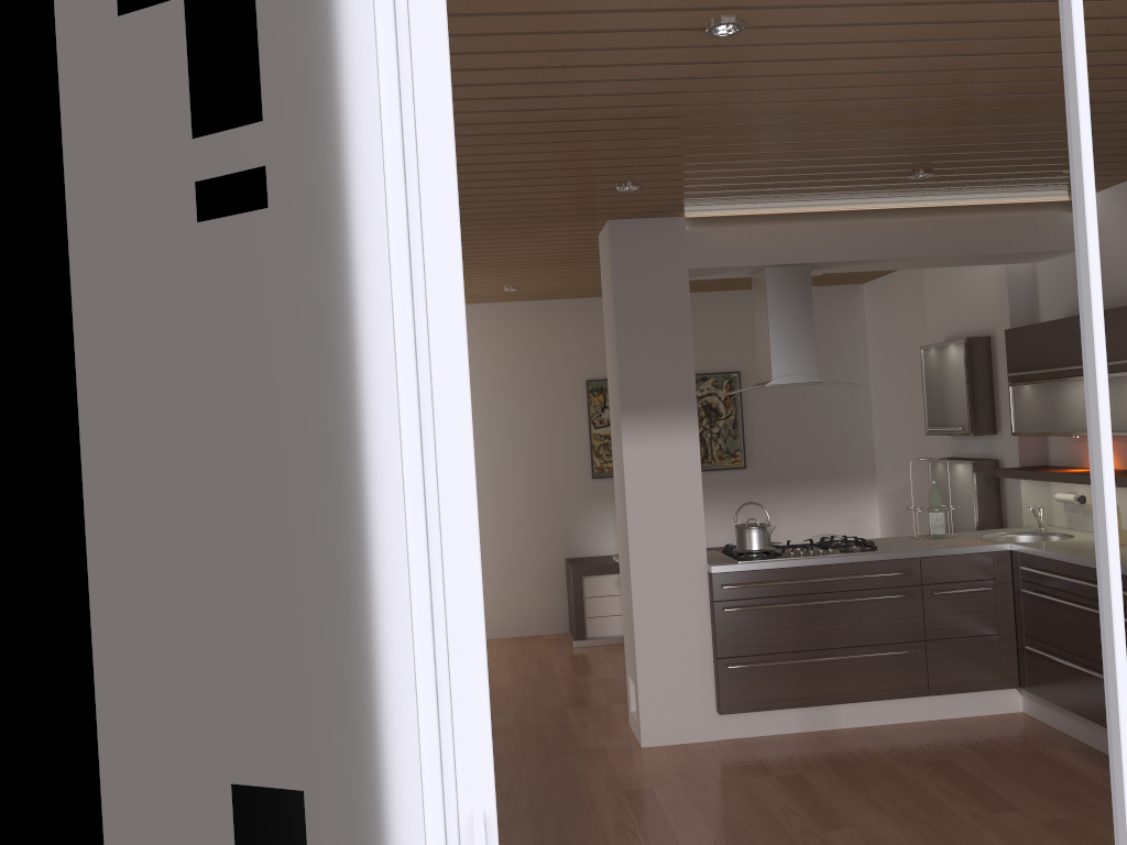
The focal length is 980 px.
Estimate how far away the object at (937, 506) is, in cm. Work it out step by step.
Endpoints: (934, 481), (937, 537)
Real span ≈ 31.4 cm
Apparent span = √((937 − 934)² + (537 − 481)²) = 56 px
Distance from the camera = focal length × real span / apparent span = 980 × 31.4 / 56 = 549.5 cm
